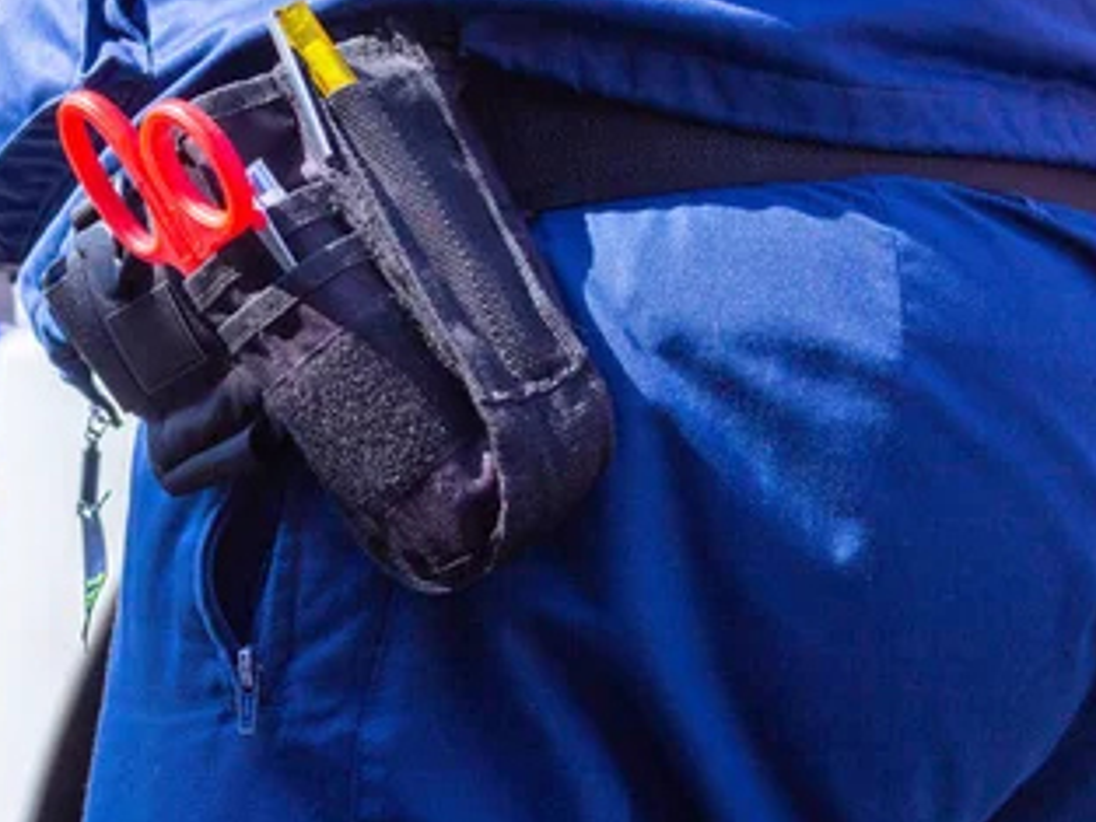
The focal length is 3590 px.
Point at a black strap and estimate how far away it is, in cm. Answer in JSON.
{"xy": [705, 155], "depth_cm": 137.4}
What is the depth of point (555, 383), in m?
1.314
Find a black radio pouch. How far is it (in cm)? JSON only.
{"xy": [358, 327], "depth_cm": 134.8}
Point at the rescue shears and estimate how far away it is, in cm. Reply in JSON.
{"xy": [162, 180], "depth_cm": 137.3}
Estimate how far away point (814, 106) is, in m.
1.378
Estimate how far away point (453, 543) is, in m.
1.308
